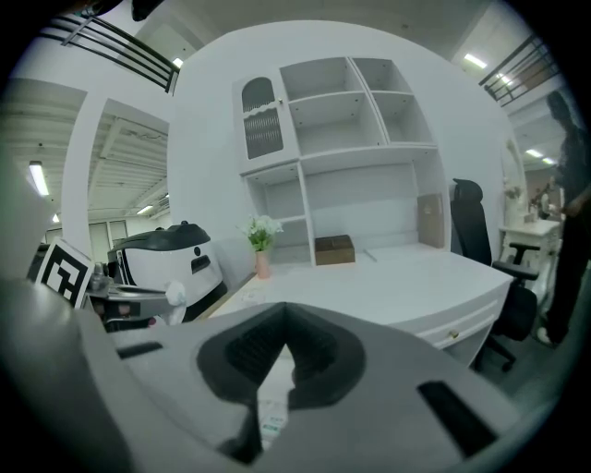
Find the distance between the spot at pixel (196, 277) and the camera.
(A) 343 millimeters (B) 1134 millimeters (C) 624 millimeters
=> C
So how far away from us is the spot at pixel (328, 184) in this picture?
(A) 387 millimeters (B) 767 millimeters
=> B
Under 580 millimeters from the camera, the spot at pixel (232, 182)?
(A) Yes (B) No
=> B
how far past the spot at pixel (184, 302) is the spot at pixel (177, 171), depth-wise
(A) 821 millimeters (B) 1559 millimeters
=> A
